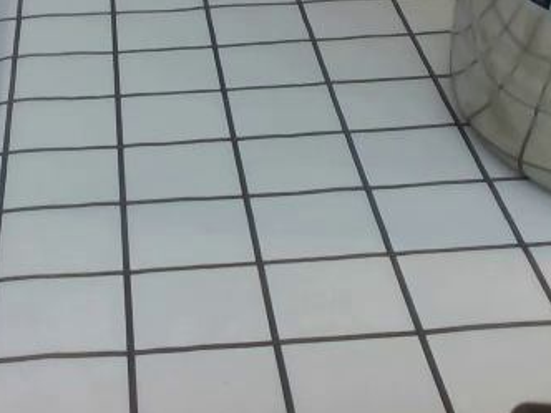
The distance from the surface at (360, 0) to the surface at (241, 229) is 19cm.
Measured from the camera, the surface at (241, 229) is 38cm away.
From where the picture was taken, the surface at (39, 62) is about 48cm away.
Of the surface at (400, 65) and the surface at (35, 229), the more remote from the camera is the surface at (400, 65).
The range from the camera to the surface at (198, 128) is 44cm.
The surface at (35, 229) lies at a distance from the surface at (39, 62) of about 13cm.
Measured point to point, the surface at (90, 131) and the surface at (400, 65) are 15cm apart.
